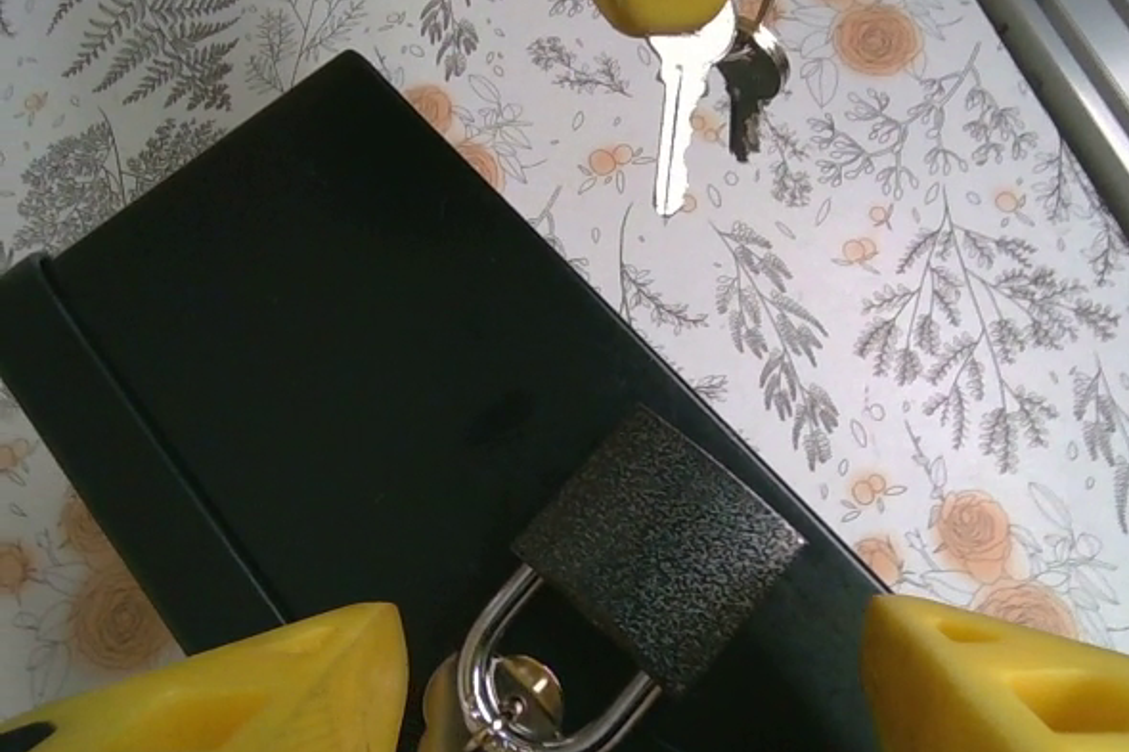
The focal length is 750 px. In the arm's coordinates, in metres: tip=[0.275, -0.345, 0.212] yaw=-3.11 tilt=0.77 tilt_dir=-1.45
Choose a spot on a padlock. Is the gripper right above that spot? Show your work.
Padlock: pixel (661, 542)
Spot straight below the gripper: (637, 631)
Gap right in the image ≈ 0.004 m
Gap up in the image ≈ 0.012 m
Image right, in the arm's axes = (cos(yaw), sin(yaw)) = (cos(-3.11), sin(-3.11)) = (-1.000, -0.032)
Image up, in the arm's axes = (-sin(yaw), cos(yaw)) = (0.032, -1.000)
Move = gap right × image right + gap up × image up = 0.004 × (-1.000, -0.032) + 0.012 × (0.032, -1.000) = (-0.004, -0.012) m
Target = tip + move = (0.275, -0.345) + (-0.004, -0.012) = (0.271, -0.357) m
Length of the move = √((-0.004)² + (-0.012)²) = 0.013 m
Lined up (within 0.02 m)? 0.013 < 0.02, so yes
